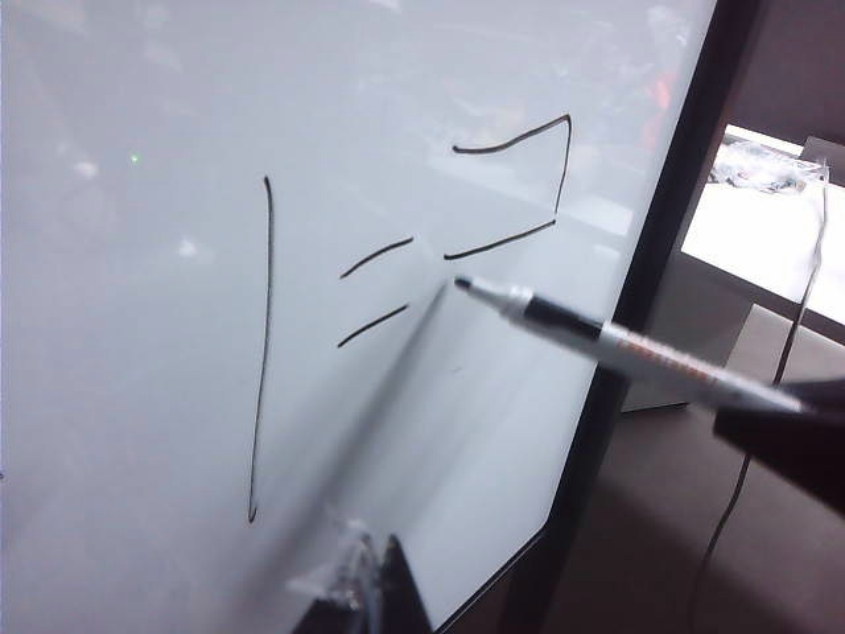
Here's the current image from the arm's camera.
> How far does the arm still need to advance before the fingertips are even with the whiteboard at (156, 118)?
6.9 cm
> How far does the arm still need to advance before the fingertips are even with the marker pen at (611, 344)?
12.1 cm
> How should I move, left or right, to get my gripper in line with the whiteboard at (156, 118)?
Left
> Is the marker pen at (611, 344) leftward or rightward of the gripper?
Right
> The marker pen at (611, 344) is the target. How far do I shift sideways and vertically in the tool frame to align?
Right 7.2 cm, down 3.4 cm
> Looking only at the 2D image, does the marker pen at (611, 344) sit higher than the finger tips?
Yes
